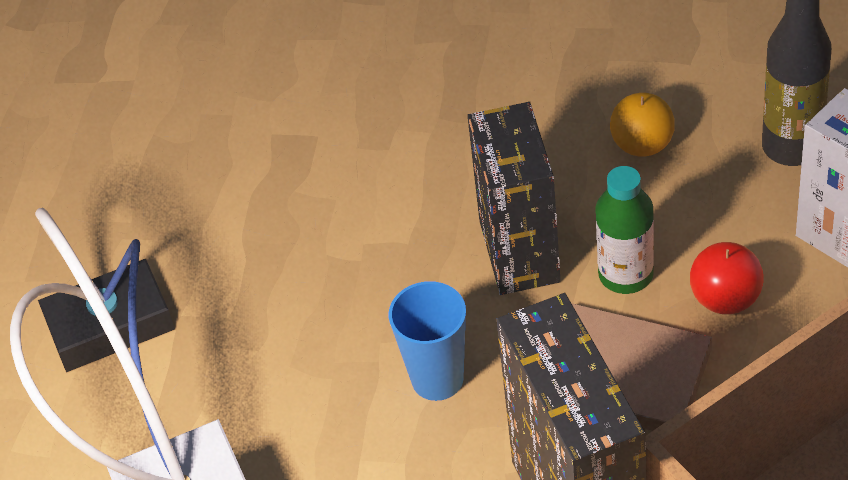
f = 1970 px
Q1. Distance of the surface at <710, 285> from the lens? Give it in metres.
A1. Depth: 1.80 meters.

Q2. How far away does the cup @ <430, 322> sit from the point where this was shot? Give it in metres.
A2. I'd say 1.80 meters.

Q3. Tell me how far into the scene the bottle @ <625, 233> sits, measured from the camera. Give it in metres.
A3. 1.80 meters from the camera.

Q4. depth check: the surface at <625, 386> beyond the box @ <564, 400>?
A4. Yep.

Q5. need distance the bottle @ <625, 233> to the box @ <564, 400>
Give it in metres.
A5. Close to 0.30 meters.

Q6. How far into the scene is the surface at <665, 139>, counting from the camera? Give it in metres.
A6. It's 1.94 meters away.

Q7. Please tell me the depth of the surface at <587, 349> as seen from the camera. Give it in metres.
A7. Somewhere near 1.56 meters.

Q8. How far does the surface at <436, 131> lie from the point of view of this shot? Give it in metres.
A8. That's 2.02 meters.

